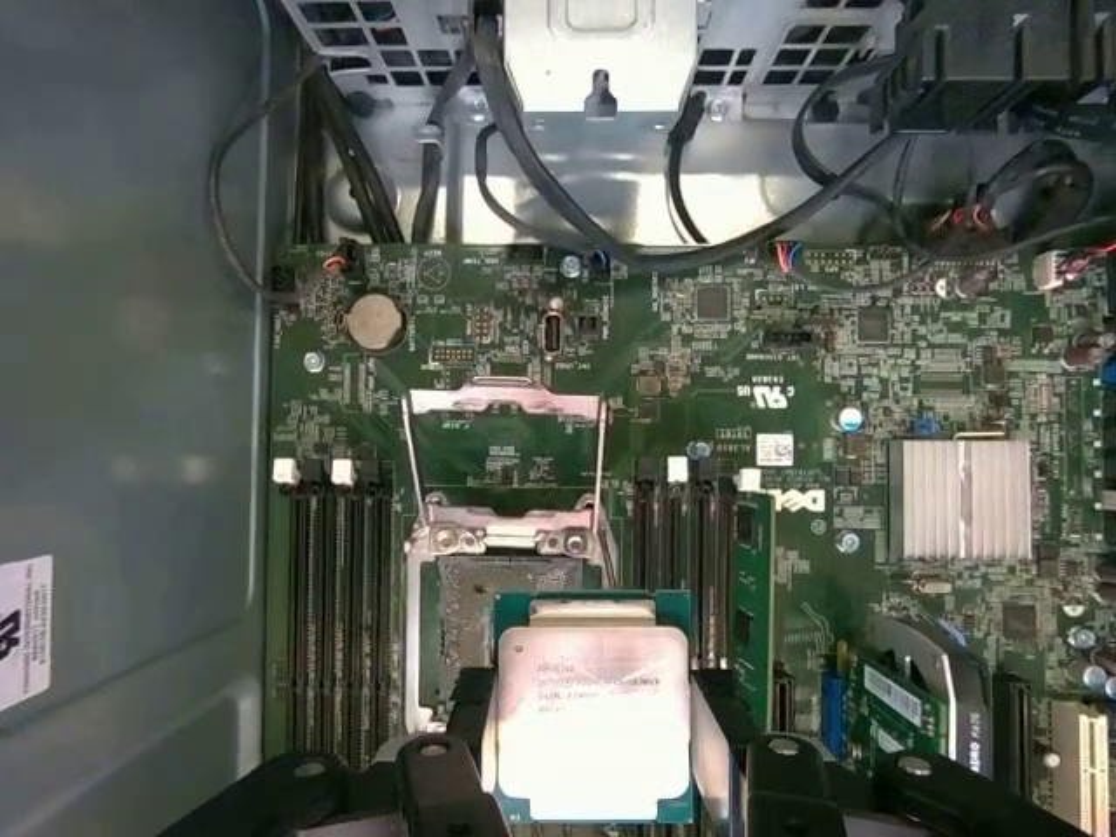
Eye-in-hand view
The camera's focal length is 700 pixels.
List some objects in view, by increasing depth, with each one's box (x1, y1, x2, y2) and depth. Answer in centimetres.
1. black cable: [474, 17, 898, 272]; 18.5 cm
2. black cable: [208, 59, 321, 305]; 22.5 cm
3. silver heatsink: [889, 439, 1032, 561]; 23.5 cm
4. green motherboard: [265, 246, 1111, 766]; 23.8 cm
5. blue connector: [820, 671, 846, 760]; 23.8 cm
6. black memory slot: [713, 478, 738, 668]; 24.3 cm
7. black memory slot: [659, 483, 689, 589]; 24.4 cm
8. black memory slot: [691, 480, 717, 668]; 24.4 cm
9. black memory slot: [631, 459, 659, 589]; 24.6 cm
10. black cable: [412, 44, 473, 242]; 24.6 cm
11. black memory slot: [317, 490, 344, 752]; 24.8 cm
12. black memory slot: [371, 478, 394, 746]; 24.9 cm
13. black memory slot: [288, 493, 312, 746]; 24.9 cm
14. black memory slot: [338, 493, 364, 769]; 25.0 cm
15. black cable: [474, 124, 593, 253]; 25.5 cm
16. black cable: [666, 92, 708, 244]; 25.9 cm
17. black cable: [312, 66, 405, 244]; 26.6 cm
18. black cable: [291, 96, 326, 244]; 27.1 cm

